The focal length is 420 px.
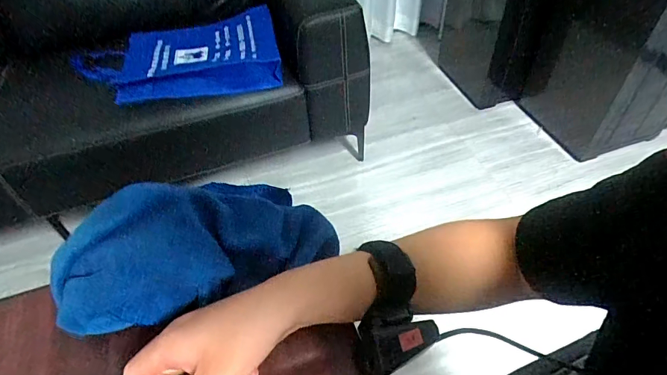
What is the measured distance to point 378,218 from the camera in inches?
54.68

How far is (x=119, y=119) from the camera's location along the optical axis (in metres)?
1.307

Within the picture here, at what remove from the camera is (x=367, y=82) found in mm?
1452

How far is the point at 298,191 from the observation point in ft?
4.788

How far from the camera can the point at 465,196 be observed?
147.8 cm

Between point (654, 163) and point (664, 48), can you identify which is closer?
point (654, 163)

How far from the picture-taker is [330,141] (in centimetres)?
161.3

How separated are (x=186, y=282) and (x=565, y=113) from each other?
1496 millimetres

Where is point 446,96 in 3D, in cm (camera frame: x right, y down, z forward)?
(49.1, -39.4, 182.0)

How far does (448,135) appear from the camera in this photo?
167.5 centimetres

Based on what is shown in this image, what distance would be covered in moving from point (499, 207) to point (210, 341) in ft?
4.516

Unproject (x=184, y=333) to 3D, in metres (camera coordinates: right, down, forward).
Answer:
(-0.100, 0.098, 0.282)

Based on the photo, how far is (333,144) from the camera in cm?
159.7

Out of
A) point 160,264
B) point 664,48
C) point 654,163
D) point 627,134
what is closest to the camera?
point 654,163

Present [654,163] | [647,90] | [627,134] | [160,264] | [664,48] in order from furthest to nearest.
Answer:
1. [627,134]
2. [647,90]
3. [664,48]
4. [160,264]
5. [654,163]

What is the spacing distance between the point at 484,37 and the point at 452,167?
0.608 meters

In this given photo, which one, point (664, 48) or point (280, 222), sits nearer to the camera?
point (280, 222)

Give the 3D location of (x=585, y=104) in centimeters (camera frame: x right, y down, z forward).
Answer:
(81.9, -26.8, 136.2)

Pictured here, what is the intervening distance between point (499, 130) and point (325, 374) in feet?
5.091

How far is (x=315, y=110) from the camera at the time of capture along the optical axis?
1.463 metres

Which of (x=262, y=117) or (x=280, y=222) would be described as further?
(x=262, y=117)

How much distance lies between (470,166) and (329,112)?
56.1 centimetres

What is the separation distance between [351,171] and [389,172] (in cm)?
14.1
